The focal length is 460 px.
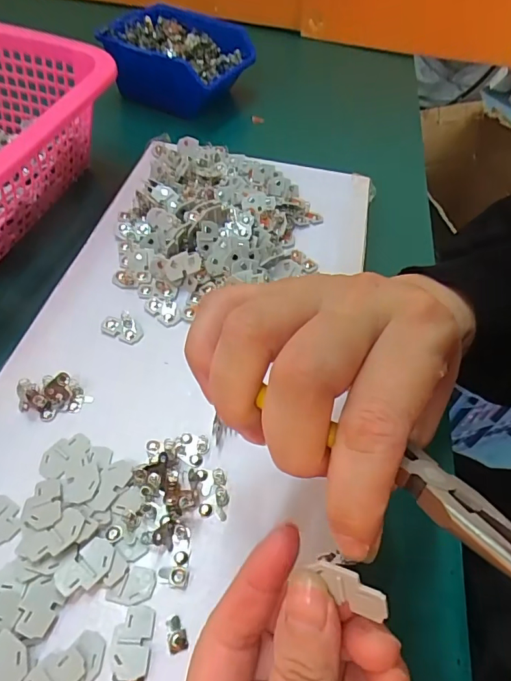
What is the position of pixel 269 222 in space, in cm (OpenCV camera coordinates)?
(1.1, -9.1, 36.0)

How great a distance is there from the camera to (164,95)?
0.493 meters

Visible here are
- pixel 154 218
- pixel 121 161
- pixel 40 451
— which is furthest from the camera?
pixel 121 161

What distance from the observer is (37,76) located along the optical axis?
0.411 meters

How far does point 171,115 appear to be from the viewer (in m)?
0.516

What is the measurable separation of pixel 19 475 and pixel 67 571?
2.31 inches

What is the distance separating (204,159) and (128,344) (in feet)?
0.662

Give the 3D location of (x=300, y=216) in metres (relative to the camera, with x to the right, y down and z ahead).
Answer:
(0.037, -0.100, 0.375)

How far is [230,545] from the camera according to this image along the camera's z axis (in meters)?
0.222

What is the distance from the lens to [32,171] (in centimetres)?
33.7

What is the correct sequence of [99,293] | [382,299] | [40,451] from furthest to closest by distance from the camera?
[99,293]
[40,451]
[382,299]

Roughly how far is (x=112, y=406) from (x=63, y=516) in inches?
2.58

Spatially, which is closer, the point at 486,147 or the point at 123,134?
the point at 123,134

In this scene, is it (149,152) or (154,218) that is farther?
(149,152)

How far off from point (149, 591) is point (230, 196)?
11.33 inches

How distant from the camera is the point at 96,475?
0.774ft

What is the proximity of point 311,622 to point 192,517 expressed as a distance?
10.4 centimetres

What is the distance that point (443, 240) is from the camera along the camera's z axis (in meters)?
0.841

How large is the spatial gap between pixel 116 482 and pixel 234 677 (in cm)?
11.2

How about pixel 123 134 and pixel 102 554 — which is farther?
pixel 123 134

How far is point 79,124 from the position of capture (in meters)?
0.382

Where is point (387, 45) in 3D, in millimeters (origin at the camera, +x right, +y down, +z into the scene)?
(186, -417, 657)

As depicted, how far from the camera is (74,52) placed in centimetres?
38.8
